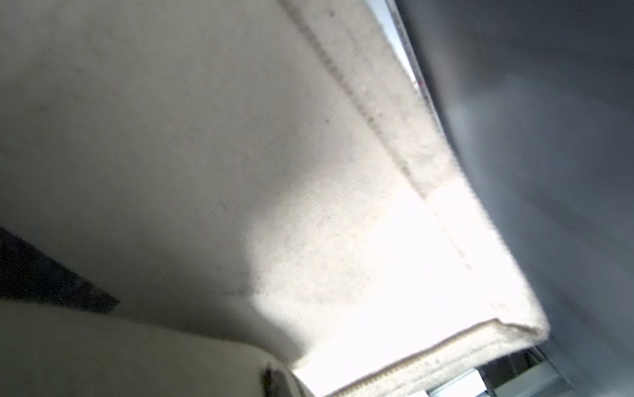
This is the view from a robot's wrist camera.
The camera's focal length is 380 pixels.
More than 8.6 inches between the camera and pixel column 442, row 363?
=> no
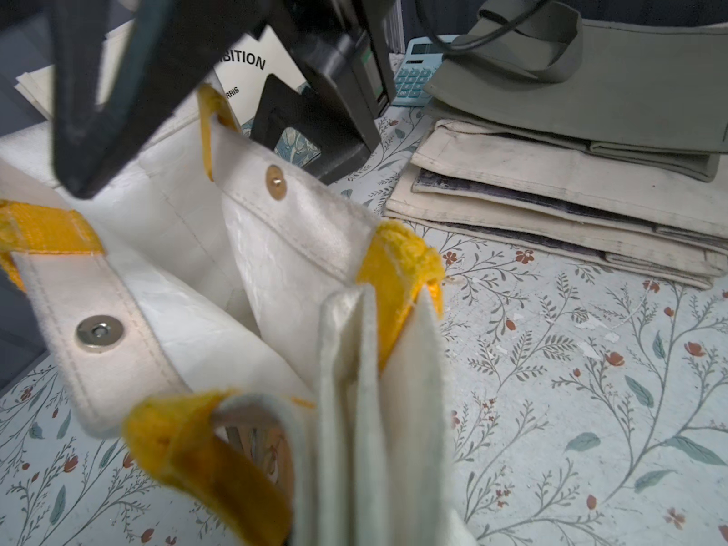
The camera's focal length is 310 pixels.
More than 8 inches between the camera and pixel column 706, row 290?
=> yes
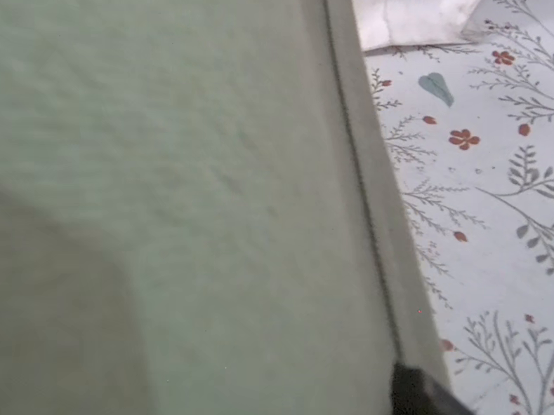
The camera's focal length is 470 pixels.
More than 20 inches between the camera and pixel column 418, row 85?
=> no
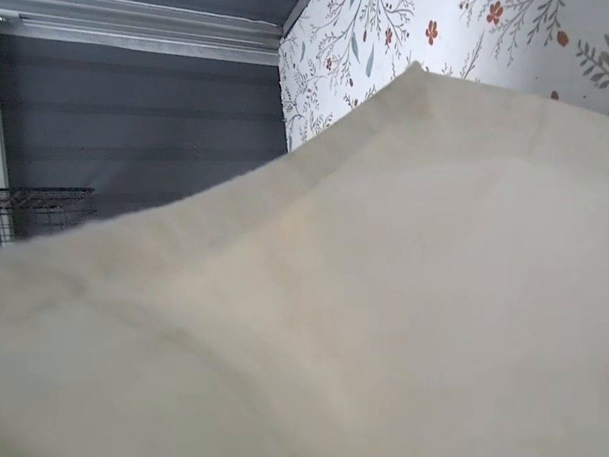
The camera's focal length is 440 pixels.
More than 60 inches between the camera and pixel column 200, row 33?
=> no
